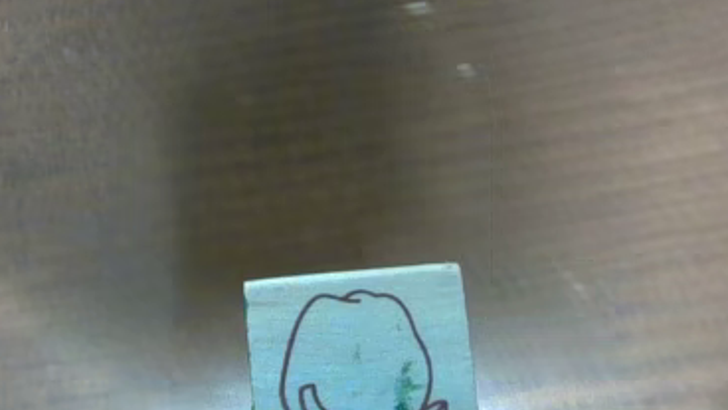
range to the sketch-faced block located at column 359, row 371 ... 3.3 inches.
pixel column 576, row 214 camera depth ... 6.0 inches.
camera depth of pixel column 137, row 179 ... 5.6 inches.
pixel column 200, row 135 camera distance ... 5.7 inches.
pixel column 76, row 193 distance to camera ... 5.6 inches.
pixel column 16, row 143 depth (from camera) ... 5.6 inches.
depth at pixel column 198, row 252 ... 5.7 inches.
